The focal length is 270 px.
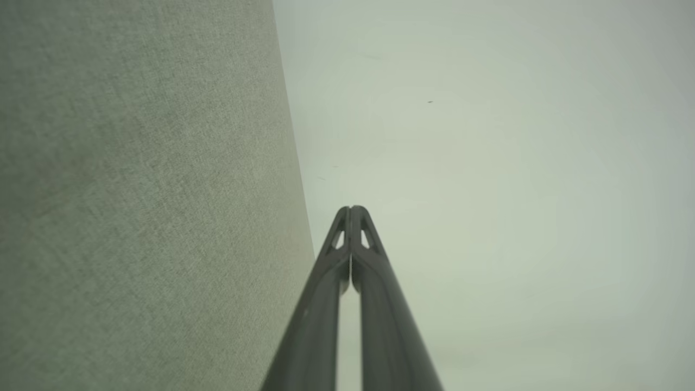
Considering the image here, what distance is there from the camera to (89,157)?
0.117 m

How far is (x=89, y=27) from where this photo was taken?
0.386 ft

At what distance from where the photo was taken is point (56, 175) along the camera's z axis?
108mm

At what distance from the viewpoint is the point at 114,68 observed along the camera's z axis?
0.411ft

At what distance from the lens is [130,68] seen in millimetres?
130

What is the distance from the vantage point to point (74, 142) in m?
0.112

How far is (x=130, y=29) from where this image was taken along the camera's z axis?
13.4 centimetres

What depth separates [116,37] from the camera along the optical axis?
12.8cm
